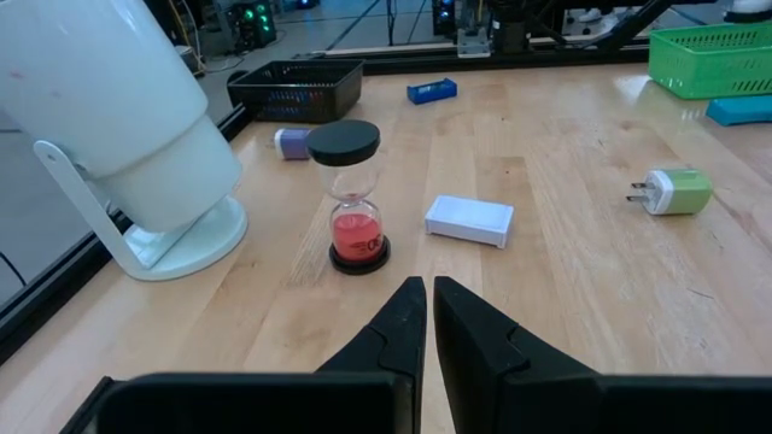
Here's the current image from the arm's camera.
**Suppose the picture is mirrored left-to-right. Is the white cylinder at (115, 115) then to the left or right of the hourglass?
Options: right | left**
right

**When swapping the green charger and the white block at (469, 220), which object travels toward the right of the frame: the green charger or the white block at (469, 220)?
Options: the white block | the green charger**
the white block

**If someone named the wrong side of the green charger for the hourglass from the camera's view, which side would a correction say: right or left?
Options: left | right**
left

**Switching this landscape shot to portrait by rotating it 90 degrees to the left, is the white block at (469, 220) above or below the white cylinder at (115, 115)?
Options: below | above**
above

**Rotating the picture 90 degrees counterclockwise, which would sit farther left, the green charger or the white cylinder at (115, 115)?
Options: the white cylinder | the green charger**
the white cylinder

